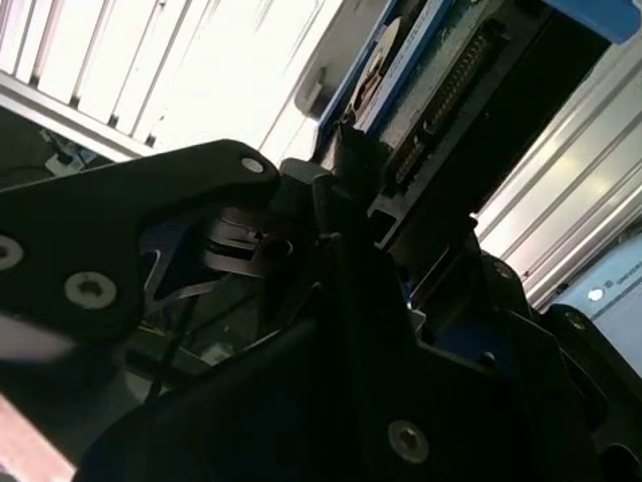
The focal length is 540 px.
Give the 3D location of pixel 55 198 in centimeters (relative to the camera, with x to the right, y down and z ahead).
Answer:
(-3.9, -0.6, 8.1)

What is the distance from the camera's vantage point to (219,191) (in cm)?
9.9

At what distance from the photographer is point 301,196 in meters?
0.119

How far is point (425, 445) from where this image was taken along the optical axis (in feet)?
0.215

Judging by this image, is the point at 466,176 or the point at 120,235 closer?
the point at 120,235

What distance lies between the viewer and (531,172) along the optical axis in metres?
0.539

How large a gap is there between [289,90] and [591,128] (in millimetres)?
301

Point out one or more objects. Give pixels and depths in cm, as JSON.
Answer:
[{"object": "disk", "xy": [455, 71], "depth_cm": 11.2}]

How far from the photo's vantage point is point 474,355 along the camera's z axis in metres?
0.105

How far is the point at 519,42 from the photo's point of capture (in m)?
0.101

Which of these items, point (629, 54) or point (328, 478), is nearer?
point (328, 478)

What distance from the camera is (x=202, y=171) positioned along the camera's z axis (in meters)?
0.101

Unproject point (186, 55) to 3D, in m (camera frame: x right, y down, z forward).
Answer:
(-0.127, -0.175, 0.503)

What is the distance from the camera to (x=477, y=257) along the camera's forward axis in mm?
124

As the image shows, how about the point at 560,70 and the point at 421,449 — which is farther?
the point at 560,70

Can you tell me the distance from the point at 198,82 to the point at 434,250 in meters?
0.444

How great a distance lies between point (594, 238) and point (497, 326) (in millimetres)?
552

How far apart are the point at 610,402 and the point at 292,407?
0.065 meters
